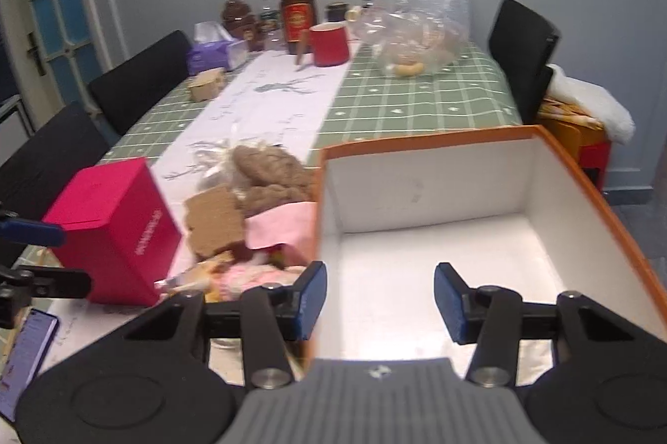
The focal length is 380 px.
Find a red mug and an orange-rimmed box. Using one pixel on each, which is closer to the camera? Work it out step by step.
Red mug: pixel (327, 37), depth ≈ 81.8 cm
Orange-rimmed box: pixel (500, 204), depth ≈ 40.1 cm
Comparison: 40.1 < 81.8
Closer to the camera: orange-rimmed box
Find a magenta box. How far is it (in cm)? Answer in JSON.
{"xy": [116, 220], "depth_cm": 29.1}
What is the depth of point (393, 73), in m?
0.77
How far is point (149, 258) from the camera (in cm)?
34.2
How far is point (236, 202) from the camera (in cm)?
42.4
